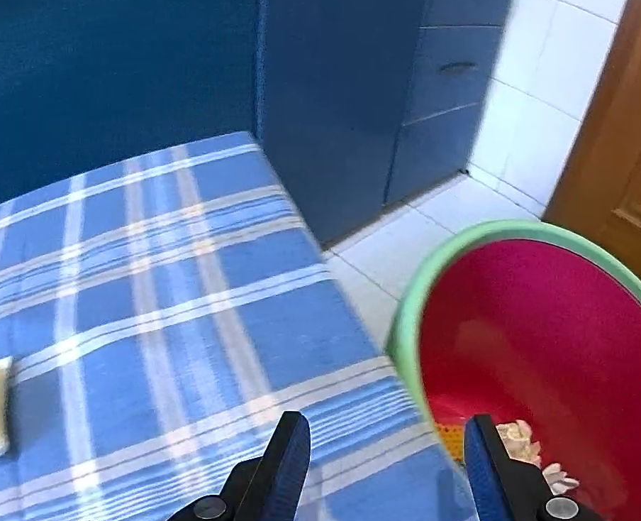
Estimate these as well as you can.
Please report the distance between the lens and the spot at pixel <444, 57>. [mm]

~910 millimetres.

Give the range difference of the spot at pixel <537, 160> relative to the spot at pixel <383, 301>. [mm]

~190 millimetres.

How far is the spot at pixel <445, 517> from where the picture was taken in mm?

~144 millimetres.

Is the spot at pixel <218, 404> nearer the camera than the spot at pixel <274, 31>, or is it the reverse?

The spot at pixel <218, 404>.

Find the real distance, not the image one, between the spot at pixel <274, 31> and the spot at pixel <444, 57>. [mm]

~484 millimetres.

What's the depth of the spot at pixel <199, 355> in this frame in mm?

~199 millimetres.

